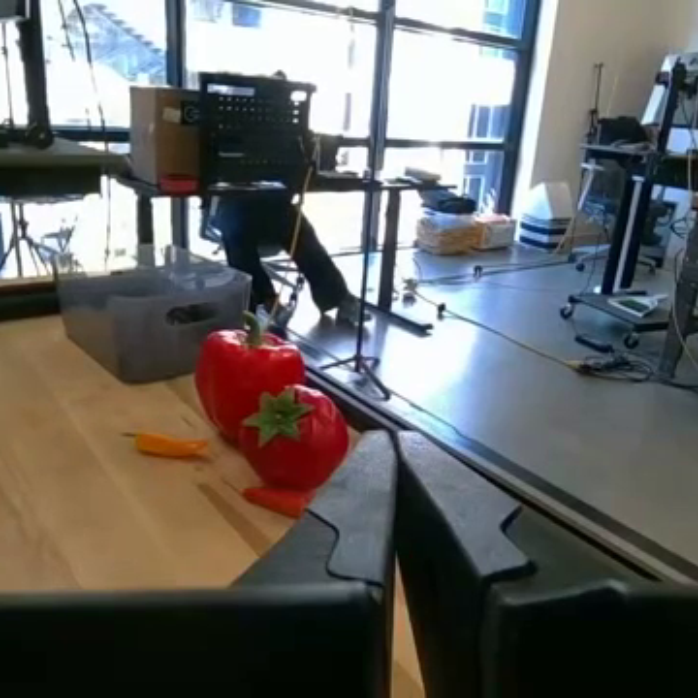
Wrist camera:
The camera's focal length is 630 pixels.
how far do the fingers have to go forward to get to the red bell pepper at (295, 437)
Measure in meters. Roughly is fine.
Still 0.25 meters.
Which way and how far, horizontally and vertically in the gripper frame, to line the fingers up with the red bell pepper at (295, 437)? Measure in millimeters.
You'd move 41 millimeters to the left and 129 millimeters down.
